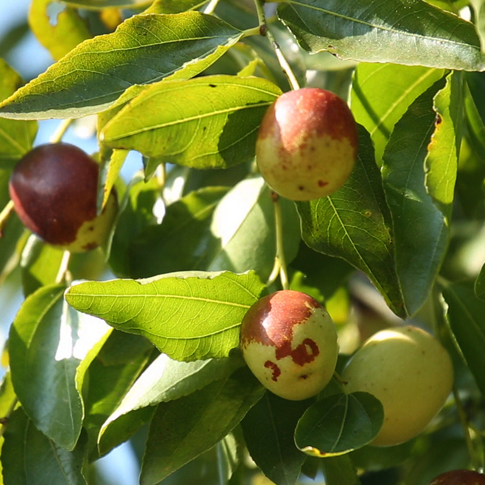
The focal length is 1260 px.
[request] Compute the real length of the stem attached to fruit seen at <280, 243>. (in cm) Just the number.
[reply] 2.6
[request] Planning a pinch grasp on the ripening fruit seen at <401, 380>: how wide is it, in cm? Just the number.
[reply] 2.8
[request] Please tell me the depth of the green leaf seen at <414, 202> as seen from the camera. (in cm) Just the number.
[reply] 29.2
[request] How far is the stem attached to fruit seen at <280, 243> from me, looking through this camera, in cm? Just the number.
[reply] 33.3
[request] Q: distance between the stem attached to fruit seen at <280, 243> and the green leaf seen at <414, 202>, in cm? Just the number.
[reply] 5.2
